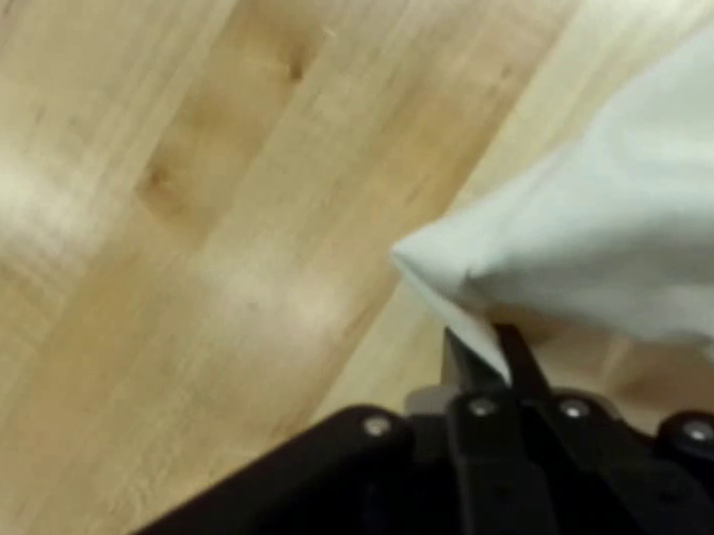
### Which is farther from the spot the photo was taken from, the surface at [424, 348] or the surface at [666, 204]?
The surface at [424, 348]

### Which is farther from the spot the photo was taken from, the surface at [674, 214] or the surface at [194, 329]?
The surface at [194, 329]

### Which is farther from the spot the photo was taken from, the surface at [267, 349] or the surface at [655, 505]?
The surface at [267, 349]

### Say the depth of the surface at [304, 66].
20.9 centimeters

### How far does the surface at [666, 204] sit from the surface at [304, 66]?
10.4 centimeters

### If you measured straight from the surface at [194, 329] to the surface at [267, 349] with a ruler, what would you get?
2.3 centimeters

